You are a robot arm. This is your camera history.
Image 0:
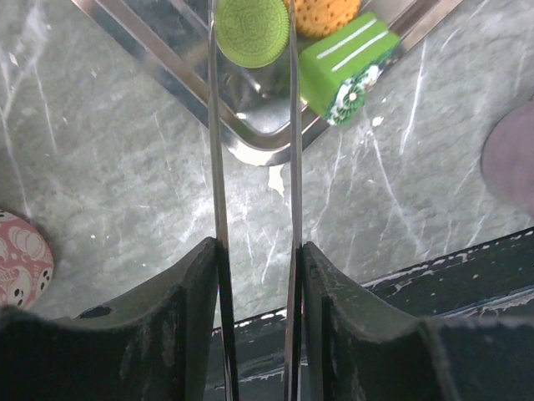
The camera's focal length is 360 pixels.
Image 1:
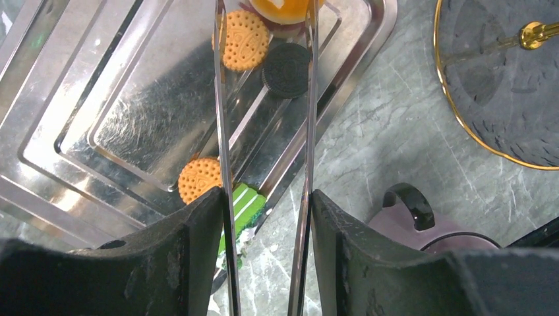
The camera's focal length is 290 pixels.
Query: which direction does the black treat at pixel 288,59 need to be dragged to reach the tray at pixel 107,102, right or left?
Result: left
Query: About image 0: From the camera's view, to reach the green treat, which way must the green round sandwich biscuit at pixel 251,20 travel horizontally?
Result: right
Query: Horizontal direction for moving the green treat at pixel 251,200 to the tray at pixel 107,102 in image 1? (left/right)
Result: left
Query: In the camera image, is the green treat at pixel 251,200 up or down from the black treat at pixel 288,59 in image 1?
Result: down
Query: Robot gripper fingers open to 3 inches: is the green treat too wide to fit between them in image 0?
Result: no
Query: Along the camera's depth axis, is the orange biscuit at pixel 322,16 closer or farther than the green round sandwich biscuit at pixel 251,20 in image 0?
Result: farther
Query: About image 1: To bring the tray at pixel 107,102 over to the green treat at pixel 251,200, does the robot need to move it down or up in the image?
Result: down
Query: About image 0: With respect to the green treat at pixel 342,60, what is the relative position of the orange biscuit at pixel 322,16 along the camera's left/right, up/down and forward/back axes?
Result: 0.4 inches to the left, 1.3 inches up, 0.6 inches forward
